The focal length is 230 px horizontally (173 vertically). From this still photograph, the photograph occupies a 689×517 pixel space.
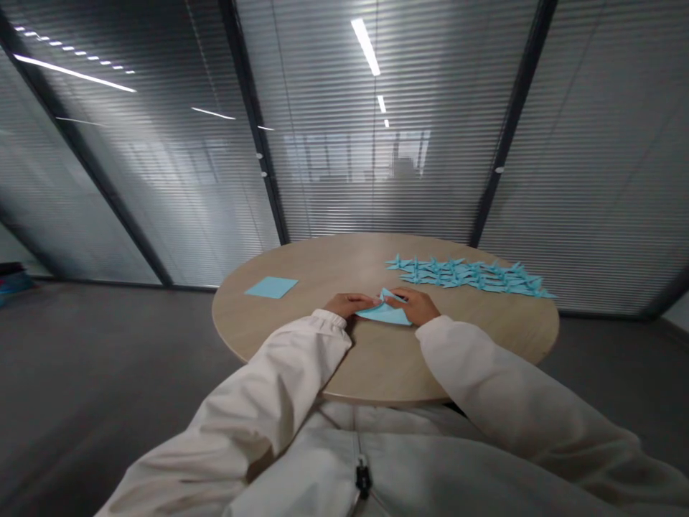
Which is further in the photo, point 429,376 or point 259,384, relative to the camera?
point 429,376

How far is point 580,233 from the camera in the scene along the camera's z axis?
108.0 cm

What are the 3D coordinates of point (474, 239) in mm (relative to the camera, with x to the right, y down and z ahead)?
(699, -138, 1197)

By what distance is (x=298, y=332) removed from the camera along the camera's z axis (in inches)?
13.73

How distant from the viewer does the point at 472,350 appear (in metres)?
0.306

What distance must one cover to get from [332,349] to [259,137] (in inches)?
49.54

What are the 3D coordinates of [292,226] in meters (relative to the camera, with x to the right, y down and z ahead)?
(-0.336, -0.279, 1.503)

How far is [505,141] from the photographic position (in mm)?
923

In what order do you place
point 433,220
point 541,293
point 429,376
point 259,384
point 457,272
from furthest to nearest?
point 433,220, point 457,272, point 541,293, point 429,376, point 259,384

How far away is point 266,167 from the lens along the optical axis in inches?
47.34

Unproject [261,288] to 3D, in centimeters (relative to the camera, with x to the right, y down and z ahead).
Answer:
(-21.0, 10.1, 59.0)

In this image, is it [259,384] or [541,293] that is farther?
[541,293]

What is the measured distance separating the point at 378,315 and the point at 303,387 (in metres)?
0.180

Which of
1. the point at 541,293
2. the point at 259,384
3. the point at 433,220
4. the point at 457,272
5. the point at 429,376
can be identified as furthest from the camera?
the point at 433,220

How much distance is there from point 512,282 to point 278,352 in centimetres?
58.0

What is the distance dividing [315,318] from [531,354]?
1.188 feet

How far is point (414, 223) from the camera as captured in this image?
191.3cm

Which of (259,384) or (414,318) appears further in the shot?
(414,318)

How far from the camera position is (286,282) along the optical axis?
0.621 meters

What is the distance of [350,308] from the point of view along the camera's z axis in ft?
1.335

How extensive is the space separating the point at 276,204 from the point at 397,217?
1105 mm

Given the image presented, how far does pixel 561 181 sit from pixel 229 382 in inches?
58.54

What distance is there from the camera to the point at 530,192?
40.11 inches
